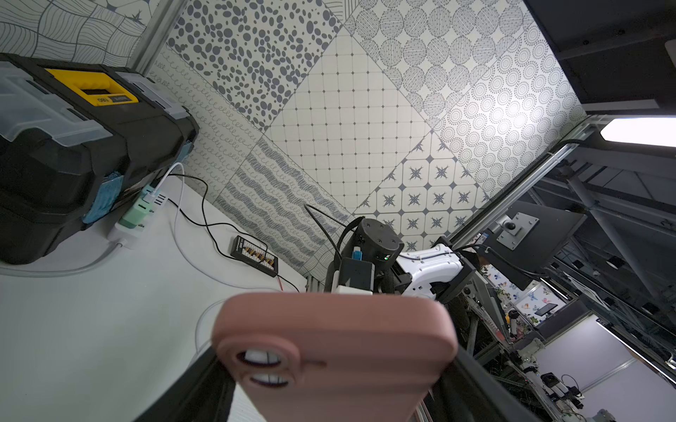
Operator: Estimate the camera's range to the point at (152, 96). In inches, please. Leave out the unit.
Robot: 20.8
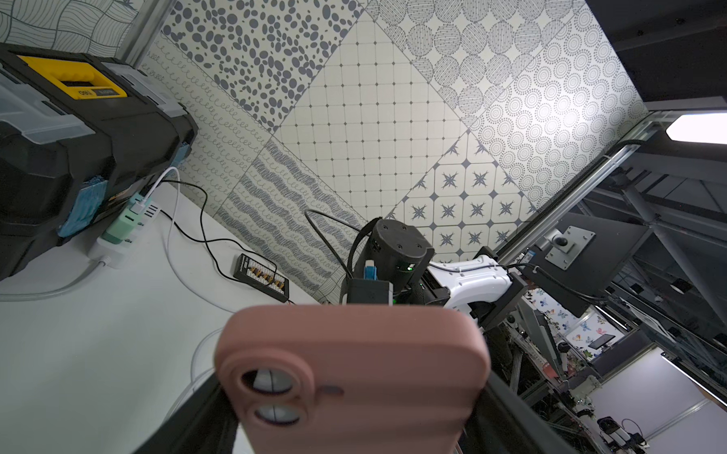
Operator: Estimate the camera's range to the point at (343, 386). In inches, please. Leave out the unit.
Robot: 2.9
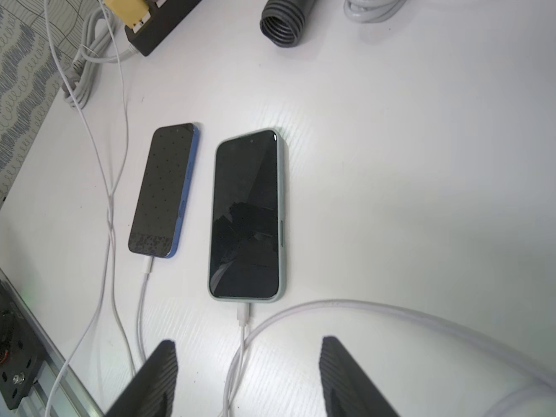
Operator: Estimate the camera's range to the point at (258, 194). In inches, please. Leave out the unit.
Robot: 10.2
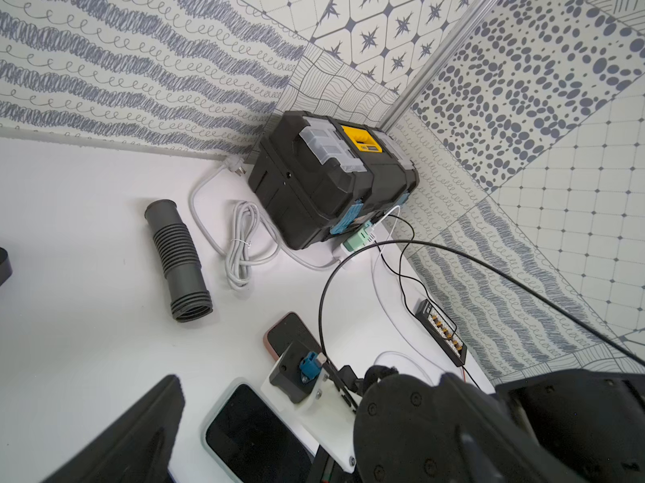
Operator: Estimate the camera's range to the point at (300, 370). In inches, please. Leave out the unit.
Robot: 8.7
